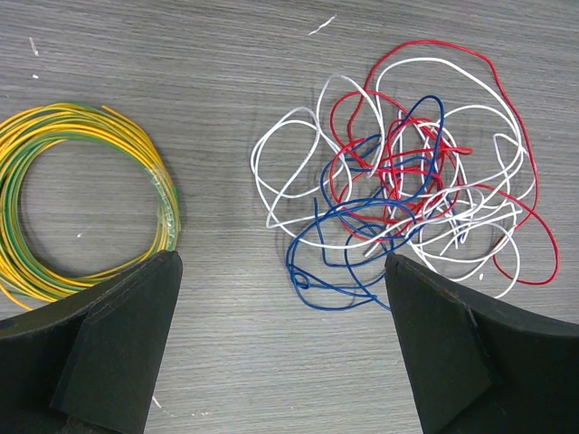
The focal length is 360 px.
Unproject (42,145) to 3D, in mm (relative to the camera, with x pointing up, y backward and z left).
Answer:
(45, -215, 152)

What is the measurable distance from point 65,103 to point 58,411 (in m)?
0.197

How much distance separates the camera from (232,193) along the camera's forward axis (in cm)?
25.0

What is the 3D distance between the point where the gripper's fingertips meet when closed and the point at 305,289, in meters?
0.126

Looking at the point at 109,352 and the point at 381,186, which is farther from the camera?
the point at 381,186

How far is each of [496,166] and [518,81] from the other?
0.234 ft

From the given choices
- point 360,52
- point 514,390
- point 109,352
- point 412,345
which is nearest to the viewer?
point 514,390

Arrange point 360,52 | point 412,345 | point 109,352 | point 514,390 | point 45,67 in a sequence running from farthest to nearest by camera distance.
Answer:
point 360,52 > point 45,67 > point 412,345 > point 109,352 > point 514,390

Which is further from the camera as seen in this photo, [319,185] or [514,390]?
[319,185]

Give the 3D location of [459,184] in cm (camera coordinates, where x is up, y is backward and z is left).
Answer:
(2.7, -28.5, -13.6)

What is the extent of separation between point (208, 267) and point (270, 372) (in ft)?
0.314

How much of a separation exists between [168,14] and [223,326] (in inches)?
8.49

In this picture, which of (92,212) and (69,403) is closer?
(69,403)

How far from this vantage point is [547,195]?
30.7 cm

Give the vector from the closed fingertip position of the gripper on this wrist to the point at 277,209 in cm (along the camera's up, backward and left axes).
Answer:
(2.5, -10.9, 0.6)

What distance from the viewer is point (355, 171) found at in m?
0.264

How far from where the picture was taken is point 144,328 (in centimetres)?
11.1

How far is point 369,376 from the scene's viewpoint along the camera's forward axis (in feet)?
0.949

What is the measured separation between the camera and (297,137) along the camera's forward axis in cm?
25.5

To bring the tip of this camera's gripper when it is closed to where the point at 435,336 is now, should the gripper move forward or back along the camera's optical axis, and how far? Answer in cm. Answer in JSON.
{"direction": "back", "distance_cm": 4.9}

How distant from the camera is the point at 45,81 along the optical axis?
0.218 m

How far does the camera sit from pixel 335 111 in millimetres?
259

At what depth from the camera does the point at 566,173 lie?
30.8 centimetres

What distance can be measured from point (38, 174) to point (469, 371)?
0.832 feet

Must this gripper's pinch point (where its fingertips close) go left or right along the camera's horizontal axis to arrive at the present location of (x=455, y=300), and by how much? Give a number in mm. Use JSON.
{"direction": "right", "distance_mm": 46}

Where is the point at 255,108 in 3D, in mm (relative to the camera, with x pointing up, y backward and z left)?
(77, -246, 24)

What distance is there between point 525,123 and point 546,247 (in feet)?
0.366
